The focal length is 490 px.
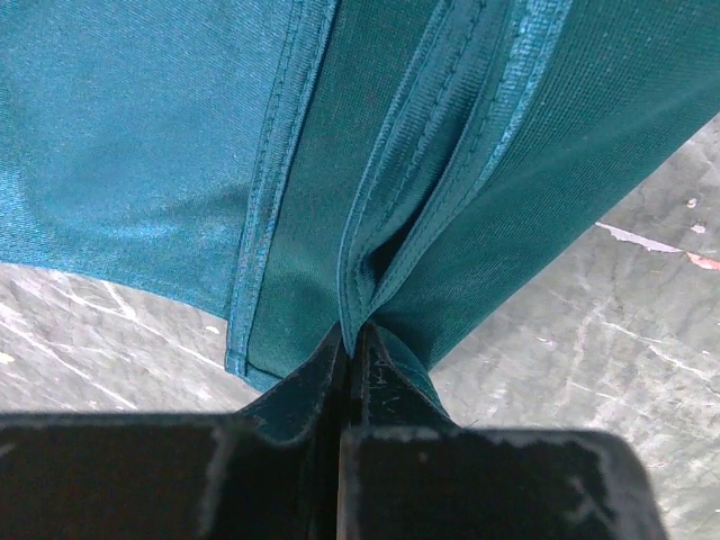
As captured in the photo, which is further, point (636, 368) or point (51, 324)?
point (51, 324)

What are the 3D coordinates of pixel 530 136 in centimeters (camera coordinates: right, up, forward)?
(3.6, 2.8, 10.2)

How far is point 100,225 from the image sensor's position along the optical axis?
162 mm

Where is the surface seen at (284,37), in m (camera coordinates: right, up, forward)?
(-0.017, 0.052, 0.110)

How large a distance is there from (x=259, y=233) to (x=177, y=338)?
83 mm

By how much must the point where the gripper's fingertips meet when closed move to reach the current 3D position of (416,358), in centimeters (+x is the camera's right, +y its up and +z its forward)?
(1.9, -1.0, 0.6)

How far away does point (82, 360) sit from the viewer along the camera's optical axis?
0.779 feet

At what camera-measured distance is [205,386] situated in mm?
230

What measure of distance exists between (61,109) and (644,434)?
230 millimetres

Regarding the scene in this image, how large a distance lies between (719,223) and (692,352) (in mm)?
53

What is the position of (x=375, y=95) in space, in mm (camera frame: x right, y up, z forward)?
(4, 41, 113)

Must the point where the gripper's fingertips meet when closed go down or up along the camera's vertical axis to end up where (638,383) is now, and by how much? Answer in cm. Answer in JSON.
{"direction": "down", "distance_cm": 2.2}

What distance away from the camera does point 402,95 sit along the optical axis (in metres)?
0.110

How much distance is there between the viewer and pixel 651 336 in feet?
0.495

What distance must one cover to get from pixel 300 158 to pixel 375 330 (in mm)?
50

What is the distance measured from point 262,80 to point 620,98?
3.14 inches

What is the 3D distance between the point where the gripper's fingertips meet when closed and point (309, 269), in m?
0.024

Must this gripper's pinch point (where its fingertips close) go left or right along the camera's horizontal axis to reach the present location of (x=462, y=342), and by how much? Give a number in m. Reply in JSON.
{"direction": "right", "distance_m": 0.037}

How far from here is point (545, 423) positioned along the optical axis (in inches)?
7.71

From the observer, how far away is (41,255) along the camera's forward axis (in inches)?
6.93

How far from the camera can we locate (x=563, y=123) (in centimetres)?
10.0

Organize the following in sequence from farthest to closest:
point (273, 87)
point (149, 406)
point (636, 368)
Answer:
point (149, 406), point (636, 368), point (273, 87)

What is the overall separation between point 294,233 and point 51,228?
0.287ft

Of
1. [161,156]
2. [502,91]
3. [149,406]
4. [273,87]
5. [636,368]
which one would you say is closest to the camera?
[502,91]

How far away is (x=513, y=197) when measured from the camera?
0.115 meters

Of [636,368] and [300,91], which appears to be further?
[636,368]

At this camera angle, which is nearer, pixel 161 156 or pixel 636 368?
pixel 161 156
